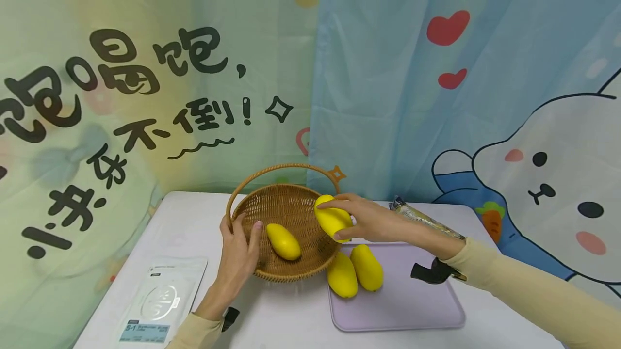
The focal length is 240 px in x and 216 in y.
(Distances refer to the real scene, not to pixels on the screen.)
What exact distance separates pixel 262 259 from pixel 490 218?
27.99 inches

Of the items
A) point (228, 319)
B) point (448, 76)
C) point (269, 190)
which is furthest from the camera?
point (269, 190)

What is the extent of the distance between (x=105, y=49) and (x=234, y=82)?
236mm

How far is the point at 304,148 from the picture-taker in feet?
2.297

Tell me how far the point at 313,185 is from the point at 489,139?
0.505 metres

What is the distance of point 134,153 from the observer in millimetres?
583

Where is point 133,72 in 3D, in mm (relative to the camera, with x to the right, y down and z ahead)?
(-329, -223, 468)

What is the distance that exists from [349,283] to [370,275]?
0.204 ft

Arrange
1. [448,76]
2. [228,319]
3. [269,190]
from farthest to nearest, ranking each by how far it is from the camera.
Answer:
[269,190] > [448,76] > [228,319]

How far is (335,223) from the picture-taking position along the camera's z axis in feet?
1.515

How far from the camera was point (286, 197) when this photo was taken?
2.274 feet

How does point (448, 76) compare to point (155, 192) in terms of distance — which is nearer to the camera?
point (448, 76)

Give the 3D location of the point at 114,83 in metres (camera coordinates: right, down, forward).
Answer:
(-0.373, -0.201, 0.476)

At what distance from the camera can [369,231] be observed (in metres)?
0.371

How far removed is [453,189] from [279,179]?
561 millimetres

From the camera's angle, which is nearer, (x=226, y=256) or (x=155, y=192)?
(x=226, y=256)

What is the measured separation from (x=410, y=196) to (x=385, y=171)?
0.195m

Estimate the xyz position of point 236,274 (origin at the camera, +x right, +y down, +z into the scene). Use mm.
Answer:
(-119, 201, 433)

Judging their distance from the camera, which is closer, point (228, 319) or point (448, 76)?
point (228, 319)

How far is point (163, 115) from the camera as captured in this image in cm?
56.9

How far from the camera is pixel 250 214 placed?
0.628 metres

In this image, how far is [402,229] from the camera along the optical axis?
0.341 m

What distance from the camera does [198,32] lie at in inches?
18.93
